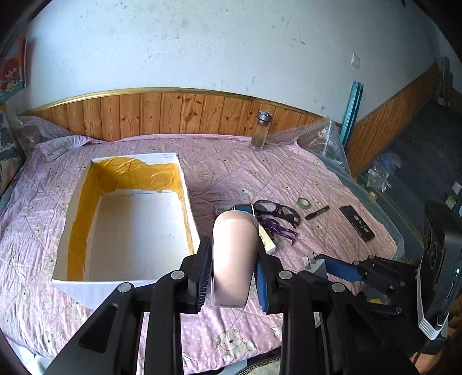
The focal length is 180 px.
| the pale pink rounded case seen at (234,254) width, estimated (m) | 0.024 |
